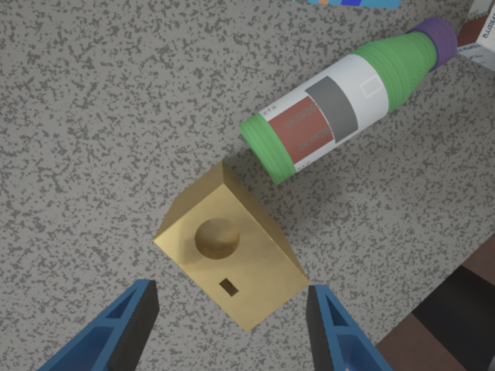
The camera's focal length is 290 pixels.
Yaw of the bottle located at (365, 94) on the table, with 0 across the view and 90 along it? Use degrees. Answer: 32
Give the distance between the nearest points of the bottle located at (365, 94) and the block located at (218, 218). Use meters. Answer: 0.02
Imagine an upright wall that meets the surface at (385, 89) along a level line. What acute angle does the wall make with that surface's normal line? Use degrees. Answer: 9
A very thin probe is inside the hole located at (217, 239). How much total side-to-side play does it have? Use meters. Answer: 0.02
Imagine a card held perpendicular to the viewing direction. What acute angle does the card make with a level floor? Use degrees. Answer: 15
